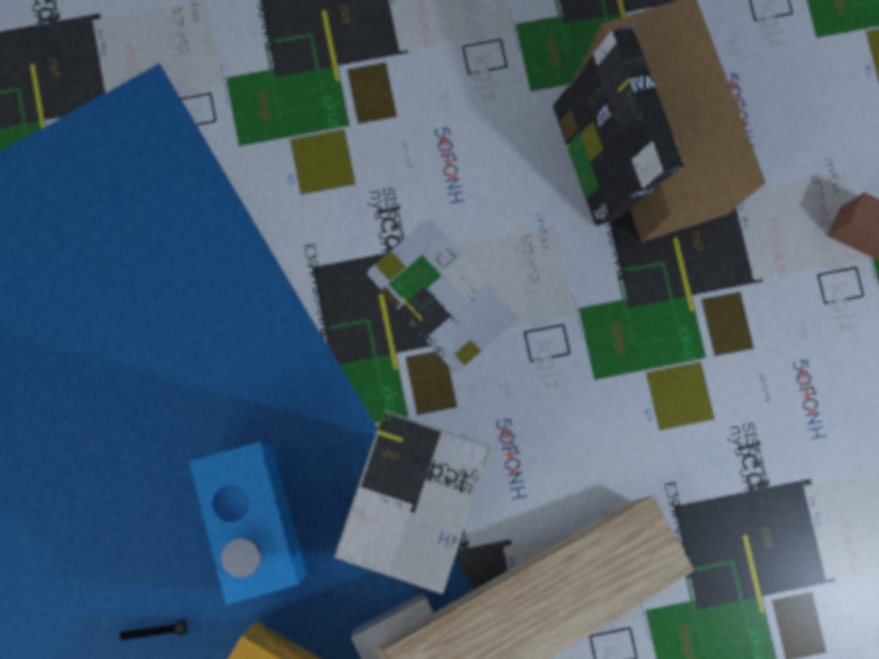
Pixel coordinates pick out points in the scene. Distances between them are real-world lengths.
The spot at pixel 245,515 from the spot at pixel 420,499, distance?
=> 14.1 centimeters.
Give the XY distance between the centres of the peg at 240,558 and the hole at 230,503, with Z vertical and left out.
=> 3.0 centimeters.
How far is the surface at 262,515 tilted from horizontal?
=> 0°.
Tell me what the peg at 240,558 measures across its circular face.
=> 2.0 centimeters.
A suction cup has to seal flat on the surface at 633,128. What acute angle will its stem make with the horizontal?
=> 12°.
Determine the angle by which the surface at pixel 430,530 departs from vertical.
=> 90°.
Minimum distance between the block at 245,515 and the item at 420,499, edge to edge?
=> 2.9 centimeters.
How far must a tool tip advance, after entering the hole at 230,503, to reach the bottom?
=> 1.0 centimeters.
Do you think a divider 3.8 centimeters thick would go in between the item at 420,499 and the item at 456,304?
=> Yep.
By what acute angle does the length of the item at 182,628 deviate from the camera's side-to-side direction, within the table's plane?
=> 9°.
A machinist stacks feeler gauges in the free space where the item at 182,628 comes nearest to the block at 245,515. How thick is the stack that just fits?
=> 3.8 centimeters.
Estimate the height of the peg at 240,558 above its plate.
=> 1.1 centimeters.
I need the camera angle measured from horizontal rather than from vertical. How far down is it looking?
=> 79°.
